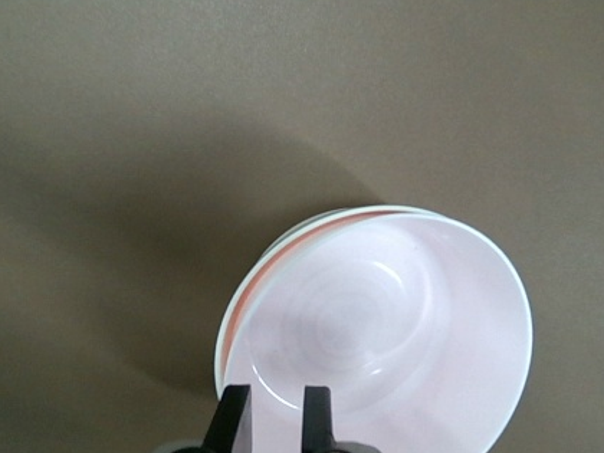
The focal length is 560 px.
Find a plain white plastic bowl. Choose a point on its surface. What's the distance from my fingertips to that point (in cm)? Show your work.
Where the fingertips would meet: at (277, 419), depth ≈ 16.4 cm
Plain white plastic bowl: at (391, 307), depth ≈ 23.6 cm
Ahead = object depth − fingertip depth = 23.6 − 16.4 = 7.2 cm
Right of the fingertips ≈ 4.4 cm
Down from the fingertips ≈ -2.1 cm
Distance = √(ahead² + right² + down²) = √(7.2² + 4.4² + (-2.1)²) = 8.7 cm
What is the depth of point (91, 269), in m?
0.222
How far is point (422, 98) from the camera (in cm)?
23.0
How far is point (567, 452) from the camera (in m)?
0.285
